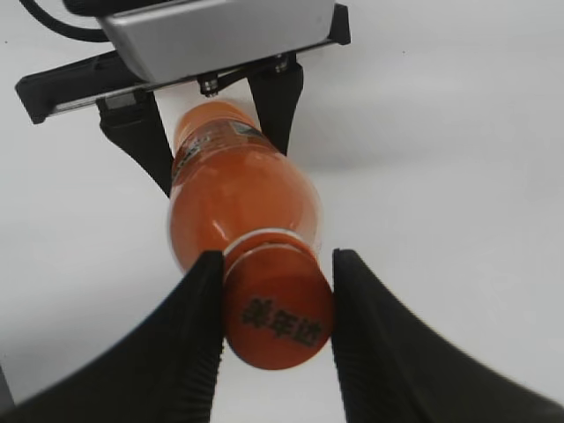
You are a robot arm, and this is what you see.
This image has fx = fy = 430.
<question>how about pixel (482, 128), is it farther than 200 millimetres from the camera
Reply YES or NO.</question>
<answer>YES.</answer>
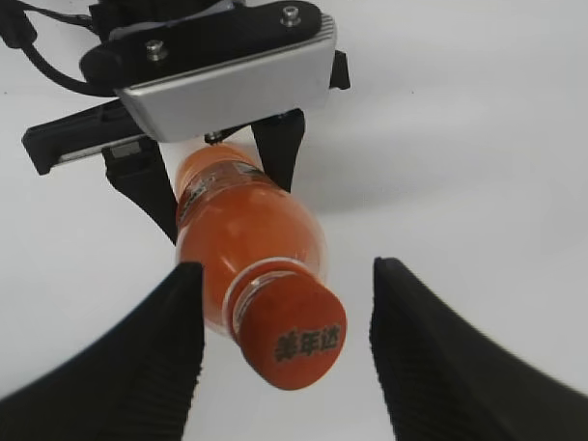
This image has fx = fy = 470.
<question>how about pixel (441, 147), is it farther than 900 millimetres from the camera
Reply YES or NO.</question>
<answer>NO.</answer>
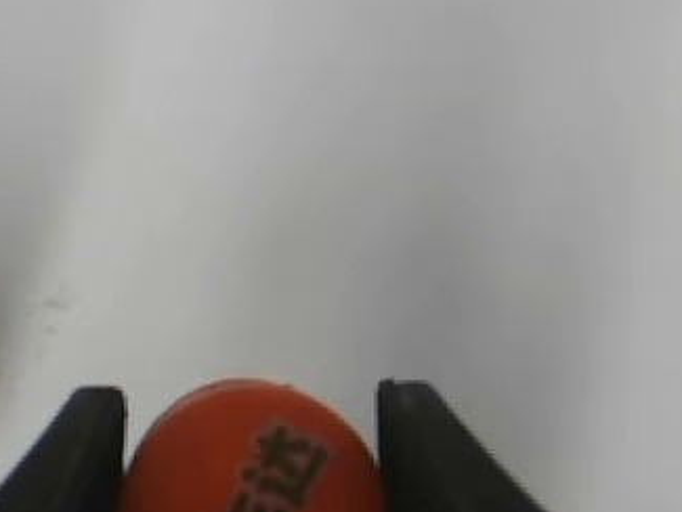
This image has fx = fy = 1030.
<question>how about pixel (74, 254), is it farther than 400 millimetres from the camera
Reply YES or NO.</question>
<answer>NO.</answer>
